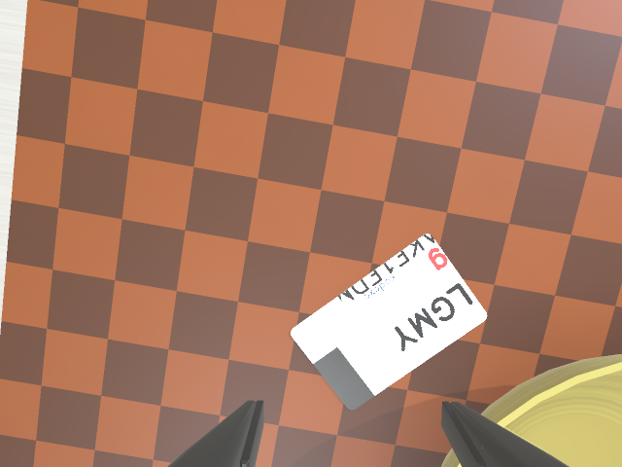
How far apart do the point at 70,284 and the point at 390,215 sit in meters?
0.163

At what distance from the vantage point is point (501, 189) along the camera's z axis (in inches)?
8.10

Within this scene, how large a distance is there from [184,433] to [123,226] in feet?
0.369

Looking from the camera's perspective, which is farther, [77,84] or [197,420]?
[197,420]

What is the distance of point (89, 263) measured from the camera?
0.211 m

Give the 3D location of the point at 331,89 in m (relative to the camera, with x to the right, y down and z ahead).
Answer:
(0.010, -0.067, 0.200)

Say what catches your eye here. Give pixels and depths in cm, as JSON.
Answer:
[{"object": "card", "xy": [389, 322], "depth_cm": 21.4}]

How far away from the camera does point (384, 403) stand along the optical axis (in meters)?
0.221

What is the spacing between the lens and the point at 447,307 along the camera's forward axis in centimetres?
21.3

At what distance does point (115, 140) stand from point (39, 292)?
0.282 feet

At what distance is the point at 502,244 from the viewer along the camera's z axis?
0.209 meters

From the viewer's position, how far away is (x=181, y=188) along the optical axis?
206 mm

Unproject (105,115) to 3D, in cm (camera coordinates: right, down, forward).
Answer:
(-9.7, -5.6, 20.1)

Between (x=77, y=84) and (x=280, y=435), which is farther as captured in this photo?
(x=280, y=435)

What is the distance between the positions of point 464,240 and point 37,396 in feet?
0.762

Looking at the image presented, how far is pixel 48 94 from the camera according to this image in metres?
0.200

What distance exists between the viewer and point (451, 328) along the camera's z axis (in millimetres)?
214

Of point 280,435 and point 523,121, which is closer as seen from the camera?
point 523,121
